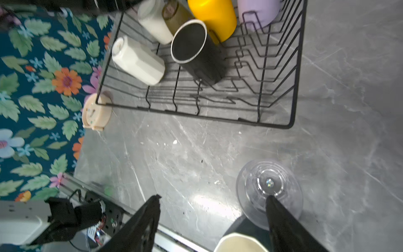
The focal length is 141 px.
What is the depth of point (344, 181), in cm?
22.3
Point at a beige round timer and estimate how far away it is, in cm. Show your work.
Position in the image: (96, 112)
Opposite edges: (93, 129), (100, 94)
Size in pixels = sqrt((100 - 93)^2 + (129 - 94)^2) = 36 px
Actual size ≈ 12.2 cm
Depth = focal length * actual size / size in pixels = 141 * 12.2 / 36 = 47.8 cm
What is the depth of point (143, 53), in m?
0.349
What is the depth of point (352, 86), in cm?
24.2
